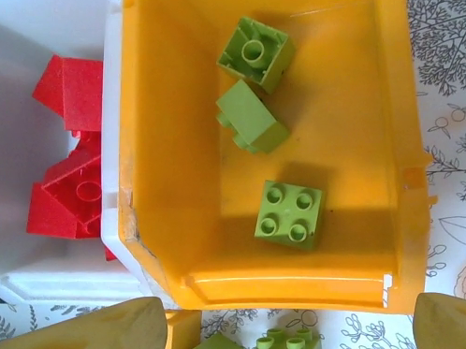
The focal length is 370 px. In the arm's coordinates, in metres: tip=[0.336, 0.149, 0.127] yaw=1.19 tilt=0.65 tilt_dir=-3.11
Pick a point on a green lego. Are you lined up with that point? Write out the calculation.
Green lego: at (258, 51)
Where the gripper would land if it went straight down: (334, 277)
Offset right in the picture ~ -0.043 m
Offset up in the picture ~ 0.122 m
Picture right, in the arm's axes = (cos(yaw), sin(yaw)) = (cos(1.19), sin(1.19)) = (0.372, 0.928)
Picture up, in the arm's axes = (-sin(yaw), cos(yaw)) = (-0.928, 0.372)
Move = offset right * picture right + offset up * picture up = -0.043 * (0.372, 0.928) + 0.122 * (-0.928, 0.372) = (-0.129, 0.005) m
Goal = tip + move = (0.336, 0.149) + (-0.129, 0.005) = (0.207, 0.154) m
Length of the move = sqrt((-0.129)**2 + 0.005**2) = 0.129 m
Lined up (within 0.02 m)? 0.129 >= 0.02, so no
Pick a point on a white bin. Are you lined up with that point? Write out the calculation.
White bin: at (46, 8)
Where the gripper would land if it went straight down: (334, 277)
Offset right in the picture ~ -0.153 m
Offset up in the picture ~ 0.145 m
Picture right, in the arm's axes = (cos(yaw), sin(yaw)) = (cos(1.19), sin(1.19)) = (0.372, 0.928)
Picture up, in the arm's axes = (-sin(yaw), cos(yaw)) = (-0.928, 0.372)
Move = offset right * picture right + offset up * picture up = -0.153 * (0.372, 0.928) + 0.145 * (-0.928, 0.372) = (-0.191, -0.088) m
Goal = tip + move = (0.336, 0.149) + (-0.191, -0.088) = (0.145, 0.061) m
Length of the move = sqrt((-0.191)**2 + (-0.088)**2) = 0.210 m
Lined up (within 0.02 m)? 0.210 >= 0.02, so no
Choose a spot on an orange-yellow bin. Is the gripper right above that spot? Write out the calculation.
Orange-yellow bin: at (343, 98)
Where the gripper would land if it went straight down: (334, 277)
Offset right in the picture ~ 0.002 m
Offset up in the picture ~ 0.095 m
Picture right, in the arm's axes = (cos(yaw), sin(yaw)) = (cos(1.19), sin(1.19)) = (0.372, 0.928)
Picture up, in the arm's axes = (-sin(yaw), cos(yaw)) = (-0.928, 0.372)
Move = offset right * picture right + offset up * picture up = 0.002 * (0.372, 0.928) + 0.095 * (-0.928, 0.372) = (-0.087, 0.037) m
Goal = tip + move = (0.336, 0.149) + (-0.087, 0.037) = (0.249, 0.186) m
Length of the move = sqrt((-0.087)**2 + 0.037**2) = 0.095 m
Lined up (within 0.02 m)? 0.095 >= 0.02, so no
